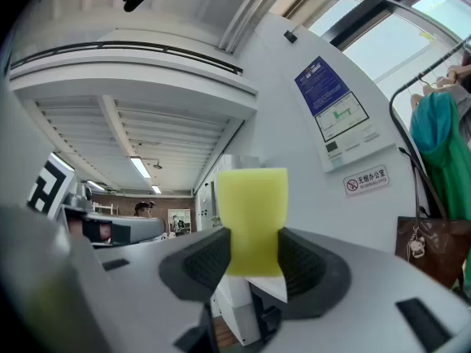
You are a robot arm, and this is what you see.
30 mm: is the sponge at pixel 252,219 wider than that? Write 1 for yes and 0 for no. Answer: 1
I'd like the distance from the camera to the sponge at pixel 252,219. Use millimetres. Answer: 100 mm
